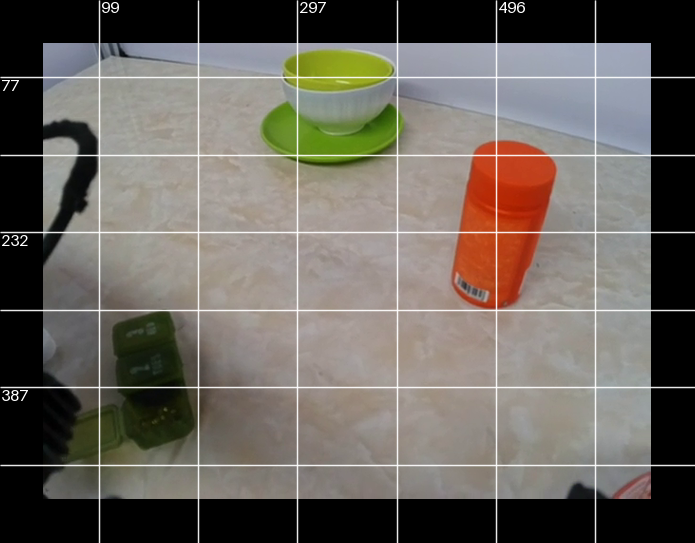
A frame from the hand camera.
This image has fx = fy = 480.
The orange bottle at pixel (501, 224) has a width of 5 cm.
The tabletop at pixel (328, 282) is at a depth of 36 cm.
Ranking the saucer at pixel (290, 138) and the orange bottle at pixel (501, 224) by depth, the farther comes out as the saucer.
